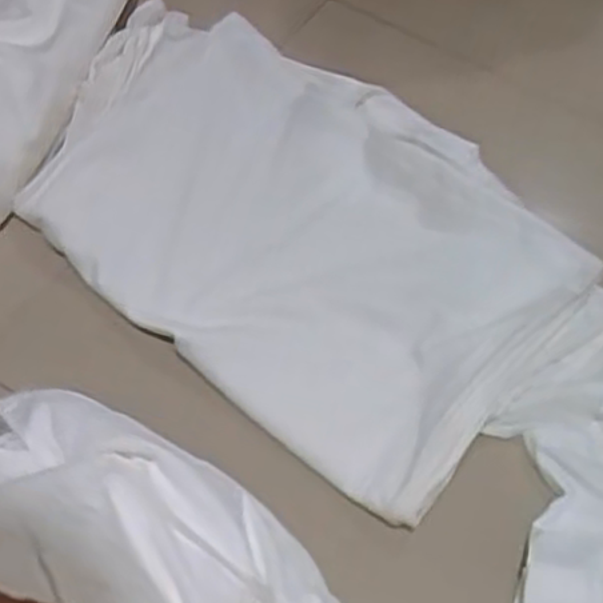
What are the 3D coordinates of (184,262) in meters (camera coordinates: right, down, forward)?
(-0.107, -0.036, 0.831)

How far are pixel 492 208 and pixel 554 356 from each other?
0.151m

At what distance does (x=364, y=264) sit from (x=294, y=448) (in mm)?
182

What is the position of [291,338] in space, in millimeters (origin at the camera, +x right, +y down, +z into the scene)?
(-9, 32, 805)

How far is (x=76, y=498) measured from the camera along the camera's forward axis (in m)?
0.409

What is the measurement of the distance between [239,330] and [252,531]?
362 mm

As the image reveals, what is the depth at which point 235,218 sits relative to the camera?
860 millimetres

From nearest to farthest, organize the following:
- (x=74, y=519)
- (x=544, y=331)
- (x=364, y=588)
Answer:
(x=74, y=519) → (x=364, y=588) → (x=544, y=331)

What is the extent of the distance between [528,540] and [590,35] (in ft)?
2.206

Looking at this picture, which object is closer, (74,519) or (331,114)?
(74,519)

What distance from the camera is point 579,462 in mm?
771

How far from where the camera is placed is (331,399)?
77.4cm

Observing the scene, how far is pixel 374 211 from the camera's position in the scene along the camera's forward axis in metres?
0.864

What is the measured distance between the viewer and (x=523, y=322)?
800 millimetres

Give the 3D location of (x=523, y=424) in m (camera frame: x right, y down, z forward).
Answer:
(0.185, 0.102, 0.784)

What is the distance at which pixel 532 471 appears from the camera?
0.773 metres

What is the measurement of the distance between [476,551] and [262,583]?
1.137 feet

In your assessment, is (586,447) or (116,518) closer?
(116,518)

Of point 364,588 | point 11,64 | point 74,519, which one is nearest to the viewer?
point 74,519

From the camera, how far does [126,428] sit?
0.460 meters

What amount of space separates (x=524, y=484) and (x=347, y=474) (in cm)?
14.4

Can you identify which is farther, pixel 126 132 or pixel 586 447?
pixel 126 132

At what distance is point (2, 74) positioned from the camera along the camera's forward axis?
866 mm
